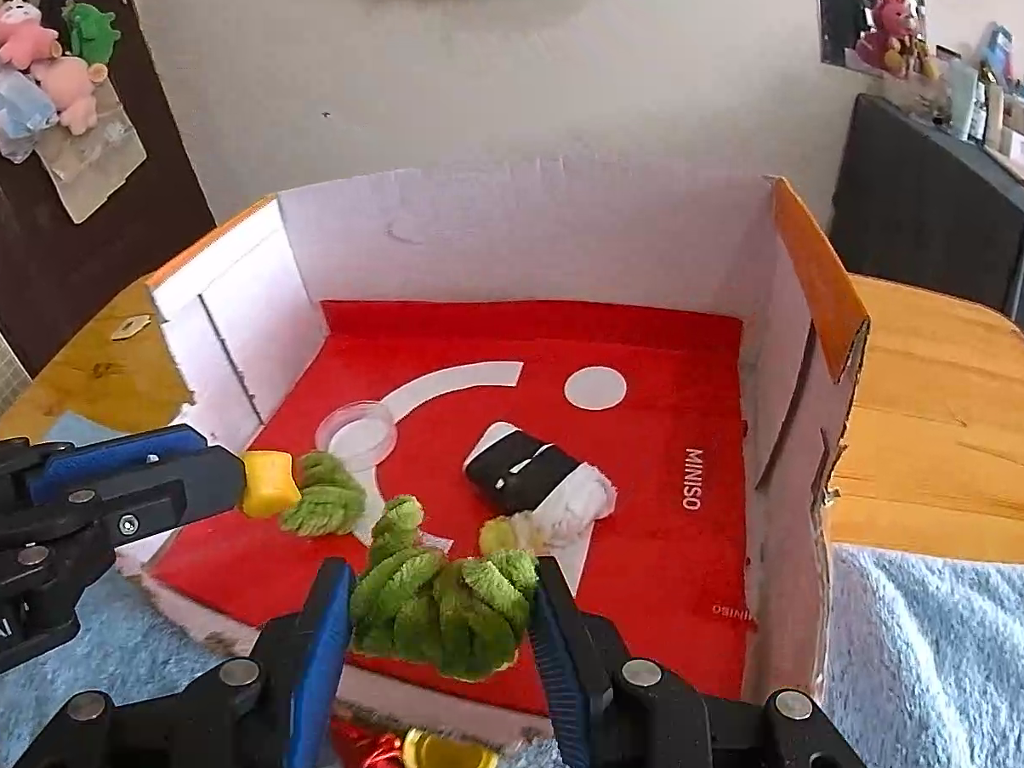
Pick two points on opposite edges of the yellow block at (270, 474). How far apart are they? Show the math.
Actual span: about 2.1 cm
Endpoints: (270, 450), (270, 519)
Span in the image = 519 - 450 = 69 px
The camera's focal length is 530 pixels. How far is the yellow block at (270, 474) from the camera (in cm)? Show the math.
Distance from the camera = focal length * actual span / span in the image = 530 * 2.1 / 69 = 16.1 cm
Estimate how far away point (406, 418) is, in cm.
27.8
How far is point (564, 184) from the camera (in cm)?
23.0
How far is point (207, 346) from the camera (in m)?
0.26
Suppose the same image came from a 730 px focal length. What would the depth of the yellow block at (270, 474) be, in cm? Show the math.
Distance from the camera = focal length * actual span / span in the image = 730 * 2.1 / 69 = 22.2 cm
